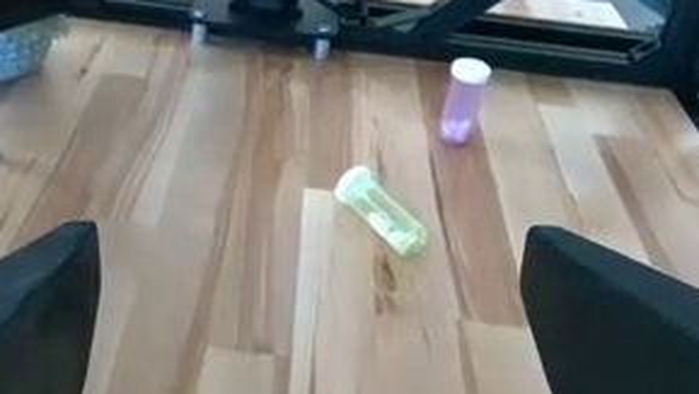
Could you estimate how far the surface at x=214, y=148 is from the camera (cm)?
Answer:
~54.0 centimeters.
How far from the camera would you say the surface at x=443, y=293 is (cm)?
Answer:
~46.4 centimeters.
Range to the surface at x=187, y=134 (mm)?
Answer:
~548 millimeters.
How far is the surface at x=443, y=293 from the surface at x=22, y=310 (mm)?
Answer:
~400 millimeters.
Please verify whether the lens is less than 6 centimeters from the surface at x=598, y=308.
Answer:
No.
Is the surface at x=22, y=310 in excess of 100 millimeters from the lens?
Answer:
No.
